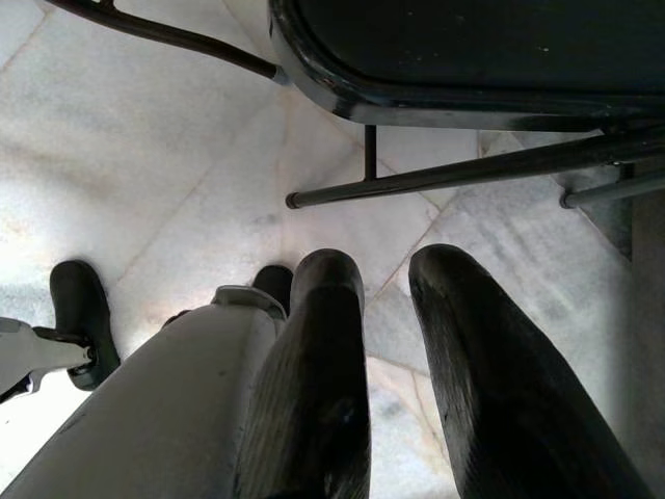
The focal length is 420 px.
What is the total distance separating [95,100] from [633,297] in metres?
0.906

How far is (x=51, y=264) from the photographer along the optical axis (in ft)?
2.018

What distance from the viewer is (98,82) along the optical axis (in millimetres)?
601

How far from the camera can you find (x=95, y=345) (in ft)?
2.006

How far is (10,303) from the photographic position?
0.615 metres

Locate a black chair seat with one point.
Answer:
(468, 52)

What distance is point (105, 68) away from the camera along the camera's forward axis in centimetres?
60.0

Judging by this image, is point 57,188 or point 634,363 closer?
point 57,188

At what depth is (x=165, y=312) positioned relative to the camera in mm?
623

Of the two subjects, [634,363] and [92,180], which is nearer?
[92,180]

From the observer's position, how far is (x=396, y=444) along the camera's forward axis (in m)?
0.653

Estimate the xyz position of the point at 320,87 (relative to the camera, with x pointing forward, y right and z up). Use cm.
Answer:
(21.8, -0.6, 8.2)

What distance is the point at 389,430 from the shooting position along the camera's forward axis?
653 millimetres

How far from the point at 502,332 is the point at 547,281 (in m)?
0.670

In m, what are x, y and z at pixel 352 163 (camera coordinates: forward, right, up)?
(0.626, 0.030, 0.121)

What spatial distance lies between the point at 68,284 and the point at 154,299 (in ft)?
0.407

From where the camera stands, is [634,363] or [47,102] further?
[634,363]

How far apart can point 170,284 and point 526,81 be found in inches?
21.45
